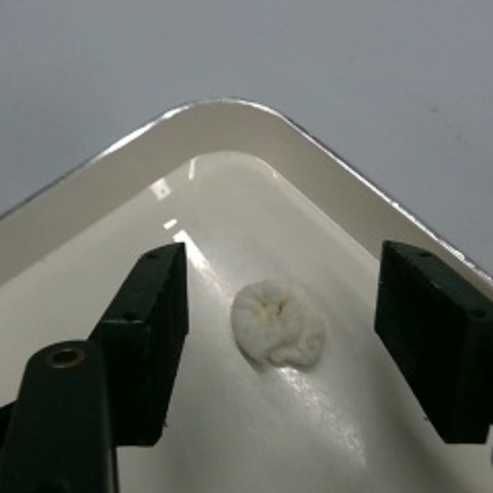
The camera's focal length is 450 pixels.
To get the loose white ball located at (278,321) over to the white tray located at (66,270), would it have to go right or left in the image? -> Left
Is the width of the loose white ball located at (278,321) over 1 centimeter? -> Yes
